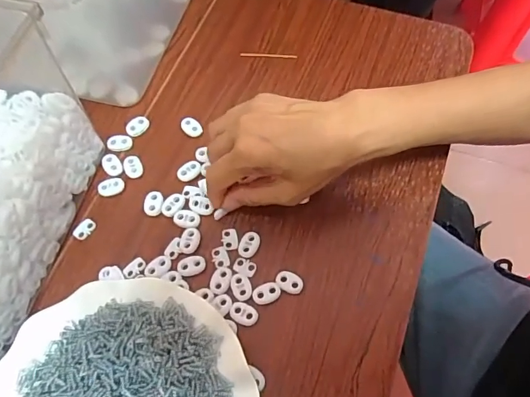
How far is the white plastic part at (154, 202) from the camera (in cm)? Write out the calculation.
Endpoints: (153, 191), (153, 216)
Physical size ~ 2.3 cm
Size in the image = 216 - 191 = 25 px
Focal length ~ 420 px
Depth = focal length * physical size / size in the image = 420 * 2.3 / 25 = 38.6 cm
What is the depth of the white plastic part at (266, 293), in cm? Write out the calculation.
Endpoints: (252, 293), (281, 293)
Physical size ~ 2.3 cm
Size in the image = 281 - 252 = 29 px
Depth = focal length * physical size / size in the image = 420 * 2.3 / 29 = 33.3 cm
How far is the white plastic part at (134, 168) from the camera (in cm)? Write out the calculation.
Endpoints: (133, 155), (133, 179)
Physical size ~ 2.2 cm
Size in the image = 179 - 155 = 24 px
Depth = focal length * physical size / size in the image = 420 * 2.2 / 24 = 38.5 cm
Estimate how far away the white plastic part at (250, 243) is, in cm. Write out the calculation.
Endpoints: (249, 231), (249, 258)
Physical size ~ 2.3 cm
Size in the image = 258 - 231 = 27 px
Depth = focal length * physical size / size in the image = 420 * 2.3 / 27 = 35.8 cm
